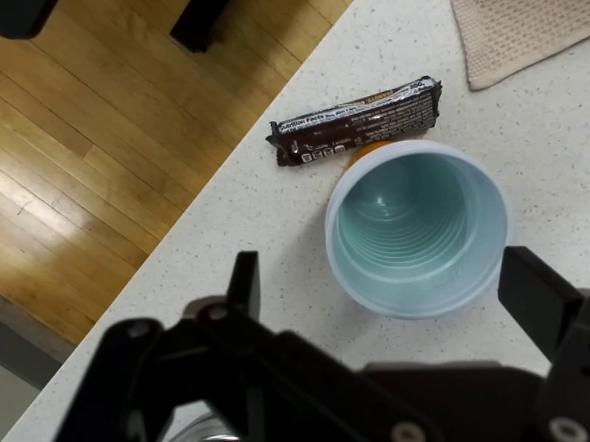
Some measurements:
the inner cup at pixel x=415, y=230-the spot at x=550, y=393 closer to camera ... spot at x=550, y=393
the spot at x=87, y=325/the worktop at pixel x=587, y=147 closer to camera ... worktop at pixel x=587, y=147
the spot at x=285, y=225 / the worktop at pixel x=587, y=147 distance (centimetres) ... 24.0
